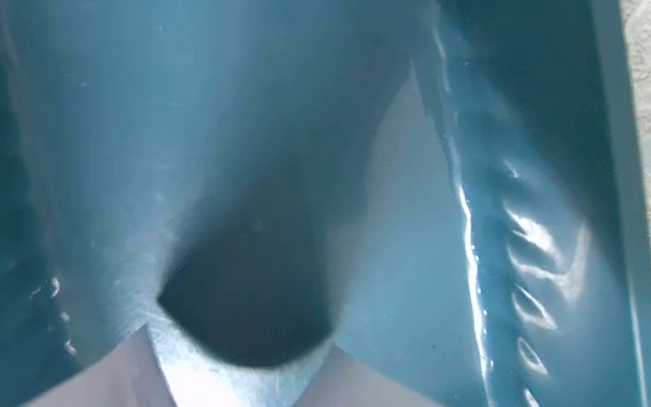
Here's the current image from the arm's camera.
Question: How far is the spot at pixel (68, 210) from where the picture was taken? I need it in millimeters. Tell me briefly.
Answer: Around 179 mm.

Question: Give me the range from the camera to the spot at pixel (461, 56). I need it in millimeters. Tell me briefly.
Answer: Its depth is about 175 mm.

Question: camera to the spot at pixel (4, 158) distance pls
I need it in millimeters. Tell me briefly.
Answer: Approximately 166 mm.

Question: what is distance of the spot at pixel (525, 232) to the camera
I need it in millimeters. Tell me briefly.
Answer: It's about 184 mm away.

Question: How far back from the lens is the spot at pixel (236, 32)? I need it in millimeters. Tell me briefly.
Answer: 167 mm or so.

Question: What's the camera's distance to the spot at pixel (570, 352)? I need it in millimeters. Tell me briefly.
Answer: Looks like 181 mm.

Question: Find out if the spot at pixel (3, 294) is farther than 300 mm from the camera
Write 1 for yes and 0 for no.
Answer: 0

